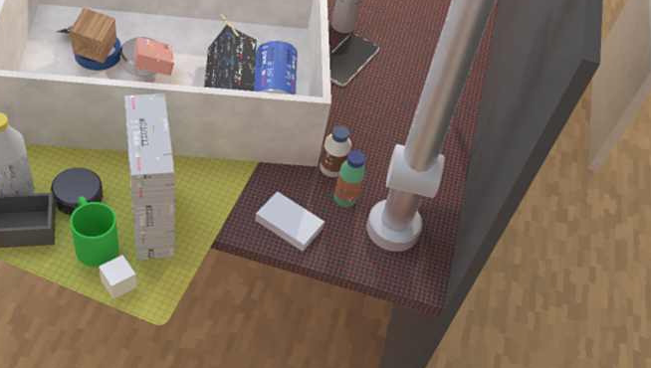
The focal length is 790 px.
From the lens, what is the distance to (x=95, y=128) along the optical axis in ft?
4.56

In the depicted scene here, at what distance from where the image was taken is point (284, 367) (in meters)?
2.12

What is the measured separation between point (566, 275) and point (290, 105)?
4.671 ft

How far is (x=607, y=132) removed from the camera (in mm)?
2645

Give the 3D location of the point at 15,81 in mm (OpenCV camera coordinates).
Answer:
(-515, -171, 1295)

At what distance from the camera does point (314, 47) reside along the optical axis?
5.168 feet

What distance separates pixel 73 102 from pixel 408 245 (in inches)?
24.81

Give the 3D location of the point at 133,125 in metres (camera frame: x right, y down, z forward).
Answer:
(-0.290, -0.088, 1.185)

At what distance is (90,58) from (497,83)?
2.567ft

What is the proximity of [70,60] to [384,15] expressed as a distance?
69.9 centimetres

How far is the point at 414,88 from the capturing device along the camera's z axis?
5.455 ft

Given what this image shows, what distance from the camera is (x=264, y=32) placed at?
66.83 inches

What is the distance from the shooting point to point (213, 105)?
1.35 meters

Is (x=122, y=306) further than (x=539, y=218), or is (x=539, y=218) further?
(x=539, y=218)

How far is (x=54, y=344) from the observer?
80.99 inches
